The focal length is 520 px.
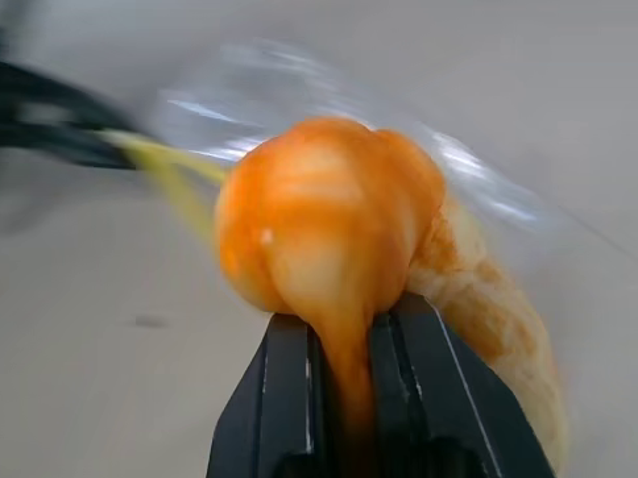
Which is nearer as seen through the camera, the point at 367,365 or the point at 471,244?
the point at 367,365

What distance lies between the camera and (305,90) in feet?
1.117

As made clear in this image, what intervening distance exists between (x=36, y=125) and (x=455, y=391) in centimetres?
26.3

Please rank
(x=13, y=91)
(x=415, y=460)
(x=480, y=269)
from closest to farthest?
1. (x=415, y=460)
2. (x=480, y=269)
3. (x=13, y=91)

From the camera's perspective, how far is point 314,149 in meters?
0.077

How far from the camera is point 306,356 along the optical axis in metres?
0.067

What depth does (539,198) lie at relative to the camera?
0.284 meters

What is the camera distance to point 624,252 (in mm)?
265

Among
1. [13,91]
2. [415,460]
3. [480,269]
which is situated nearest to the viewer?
[415,460]

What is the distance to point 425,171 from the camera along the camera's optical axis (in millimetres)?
96

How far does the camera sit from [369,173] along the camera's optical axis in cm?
7.7

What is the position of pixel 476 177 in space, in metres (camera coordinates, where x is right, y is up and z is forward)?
(0.086, 0.034, 0.292)

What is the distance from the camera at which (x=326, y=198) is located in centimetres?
7.3

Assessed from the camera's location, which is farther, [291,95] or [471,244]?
[291,95]

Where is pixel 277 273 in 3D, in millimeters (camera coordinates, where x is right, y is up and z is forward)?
(-6, -5, 73)

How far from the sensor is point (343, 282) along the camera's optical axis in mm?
71

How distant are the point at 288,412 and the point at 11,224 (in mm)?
266

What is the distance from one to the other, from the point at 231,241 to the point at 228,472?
0.033 m

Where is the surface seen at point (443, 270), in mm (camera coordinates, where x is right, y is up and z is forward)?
(24, -6, 102)

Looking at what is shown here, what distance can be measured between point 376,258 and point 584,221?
0.240 metres

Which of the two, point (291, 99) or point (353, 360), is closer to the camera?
point (353, 360)
